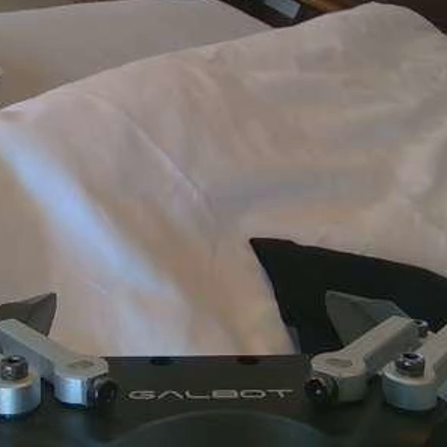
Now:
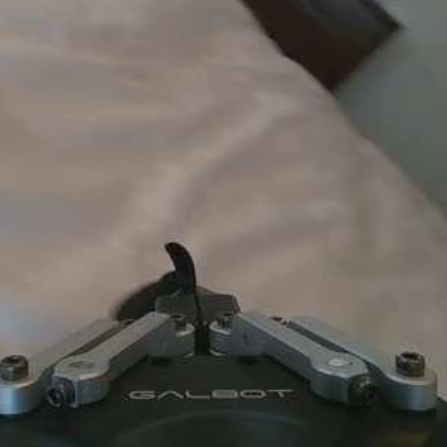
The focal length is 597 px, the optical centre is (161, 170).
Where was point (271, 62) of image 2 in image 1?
out of view
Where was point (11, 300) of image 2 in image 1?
[345, 235]
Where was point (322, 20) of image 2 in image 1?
out of view
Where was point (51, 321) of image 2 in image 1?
[378, 247]
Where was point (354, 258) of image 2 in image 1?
out of view
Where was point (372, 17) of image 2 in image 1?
out of view
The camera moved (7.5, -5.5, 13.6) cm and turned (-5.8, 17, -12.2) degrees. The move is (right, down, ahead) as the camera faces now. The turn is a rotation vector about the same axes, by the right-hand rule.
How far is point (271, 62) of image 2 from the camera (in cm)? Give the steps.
Match in image 1: out of view, so can't triangulate
Depth by eye ~ 127.6 cm
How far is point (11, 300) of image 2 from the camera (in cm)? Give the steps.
Match in image 1: (345, 235)
Lens distortion: small
Without the rotation = (345, 235) rotated by (5.8, -17, 12.2) degrees = (152, 190)
Shift in x = 152 - 11 = 141 px
Pixels from centre = 152 - 161 = -9 px
Depth = (focal length * move right - pixels from centre * move ahead) / shift = (597 * 7.5 - (-9) * 13.6) / 141 = (4477.5 - (-122.4)) / 141 = 4599.9 / 141 = 32.6 cm
